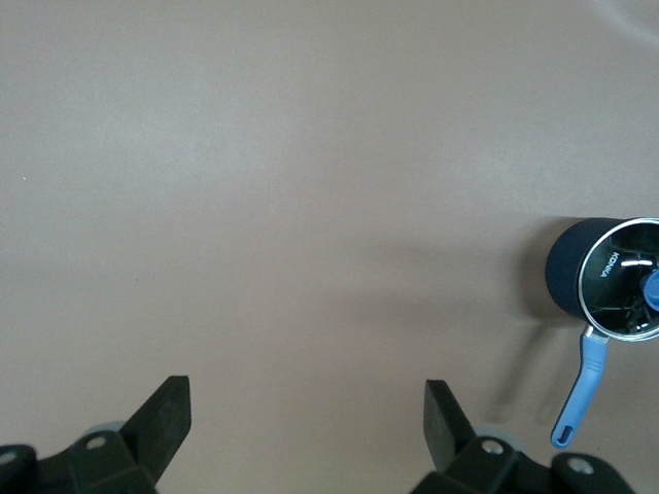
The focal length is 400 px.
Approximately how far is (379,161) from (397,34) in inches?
6.97

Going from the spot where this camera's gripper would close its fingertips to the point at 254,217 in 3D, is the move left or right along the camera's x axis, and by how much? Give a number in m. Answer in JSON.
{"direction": "left", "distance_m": 0.104}

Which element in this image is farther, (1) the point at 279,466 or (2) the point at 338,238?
(1) the point at 279,466

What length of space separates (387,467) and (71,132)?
2.315 feet

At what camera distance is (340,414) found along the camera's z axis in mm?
640

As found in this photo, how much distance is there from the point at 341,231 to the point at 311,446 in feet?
1.161

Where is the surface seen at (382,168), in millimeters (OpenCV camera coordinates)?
(73, -122, 584)

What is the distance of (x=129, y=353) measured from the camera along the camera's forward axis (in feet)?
1.994

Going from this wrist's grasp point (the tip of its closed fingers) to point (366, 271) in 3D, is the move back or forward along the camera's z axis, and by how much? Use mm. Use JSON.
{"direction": "forward", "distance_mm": 442}

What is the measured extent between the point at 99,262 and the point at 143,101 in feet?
0.796

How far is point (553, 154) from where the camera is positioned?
1.950 ft

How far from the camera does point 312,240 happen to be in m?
0.595

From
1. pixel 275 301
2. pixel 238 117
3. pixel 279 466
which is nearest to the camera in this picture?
pixel 238 117

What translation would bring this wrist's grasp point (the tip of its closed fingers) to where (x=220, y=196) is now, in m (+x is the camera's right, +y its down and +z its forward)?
(-0.152, -0.143, 0.414)

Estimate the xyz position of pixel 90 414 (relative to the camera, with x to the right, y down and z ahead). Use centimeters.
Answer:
(-38.0, 25.5, 61.9)

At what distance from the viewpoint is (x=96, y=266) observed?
585mm

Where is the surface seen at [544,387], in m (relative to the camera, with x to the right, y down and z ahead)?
(0.347, 0.224, 0.651)

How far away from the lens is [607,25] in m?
0.571

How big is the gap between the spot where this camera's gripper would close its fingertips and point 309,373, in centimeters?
48.1

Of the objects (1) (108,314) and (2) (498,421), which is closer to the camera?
(1) (108,314)

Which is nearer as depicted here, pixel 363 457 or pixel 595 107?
pixel 595 107

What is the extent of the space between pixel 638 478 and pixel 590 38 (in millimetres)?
722

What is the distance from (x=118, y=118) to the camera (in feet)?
1.823

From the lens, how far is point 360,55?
0.559 m

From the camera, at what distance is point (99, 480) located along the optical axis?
8.8cm

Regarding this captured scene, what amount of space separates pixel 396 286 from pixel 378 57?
1.097 ft

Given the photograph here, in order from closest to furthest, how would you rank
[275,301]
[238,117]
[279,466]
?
[238,117], [275,301], [279,466]
